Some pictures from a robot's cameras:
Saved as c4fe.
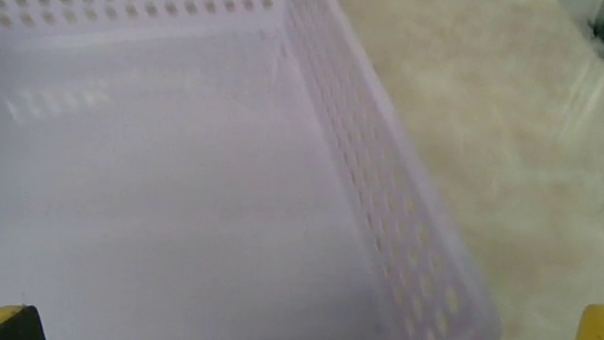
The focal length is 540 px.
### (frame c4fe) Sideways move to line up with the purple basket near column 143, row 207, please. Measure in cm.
With respect to the gripper tips, the lateral displacement of the purple basket near column 143, row 207 is 9.0 centimetres to the left.

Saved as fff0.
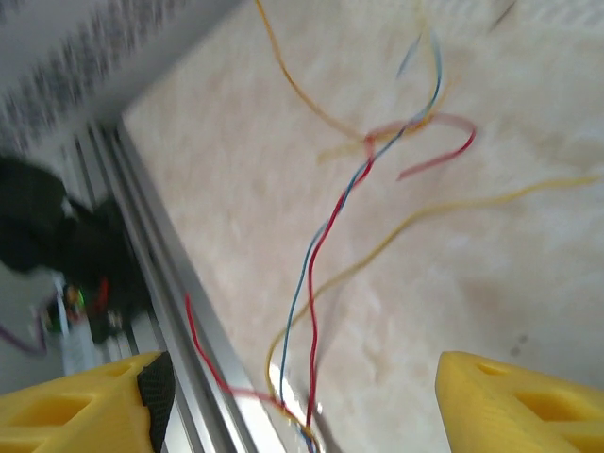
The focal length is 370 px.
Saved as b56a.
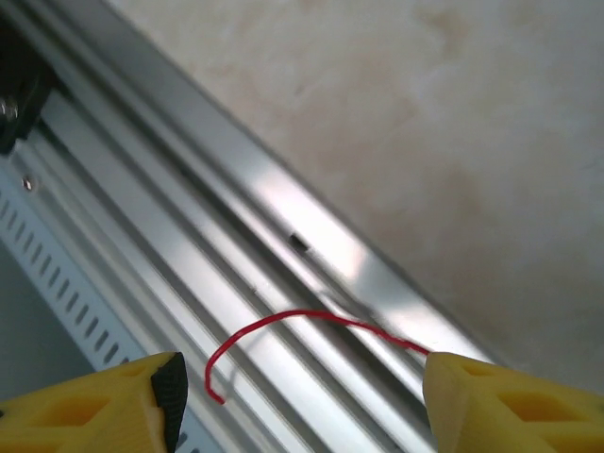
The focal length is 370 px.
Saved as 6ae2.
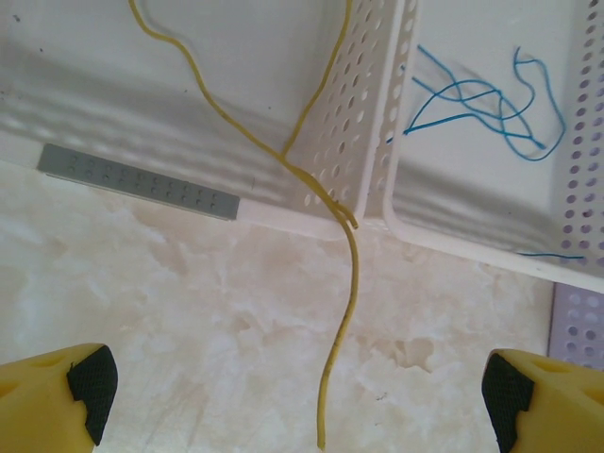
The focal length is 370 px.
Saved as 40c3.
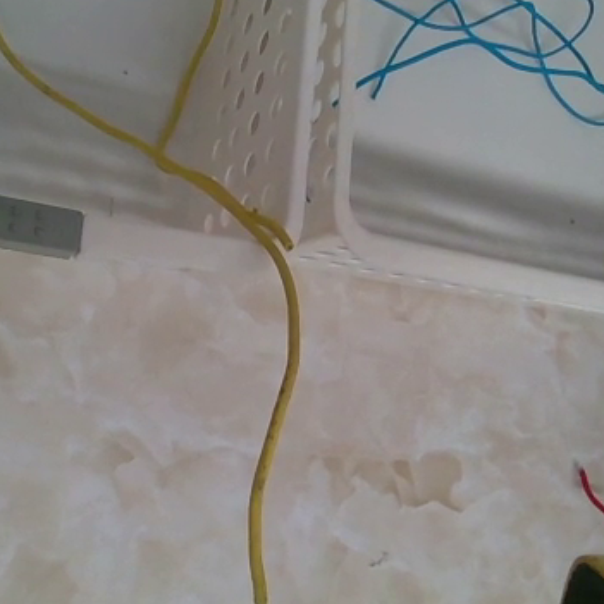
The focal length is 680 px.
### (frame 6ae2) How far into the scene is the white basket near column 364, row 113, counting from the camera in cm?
The white basket near column 364, row 113 is at a depth of 21.7 centimetres.

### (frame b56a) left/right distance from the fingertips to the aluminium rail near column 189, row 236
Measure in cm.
The side-to-side move that centers the gripper on the aluminium rail near column 189, row 236 is 6.1 centimetres to the left.

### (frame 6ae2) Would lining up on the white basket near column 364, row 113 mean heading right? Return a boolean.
True

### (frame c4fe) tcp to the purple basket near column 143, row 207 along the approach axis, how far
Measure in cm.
The forward offset of the purple basket near column 143, row 207 from the gripper's fingertips along the gripper's axis is 18.1 centimetres.

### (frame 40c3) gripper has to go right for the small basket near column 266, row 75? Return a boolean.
True

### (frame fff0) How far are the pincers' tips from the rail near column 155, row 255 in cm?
Distance from the fingertips to the rail near column 155, row 255: 34.5 centimetres.

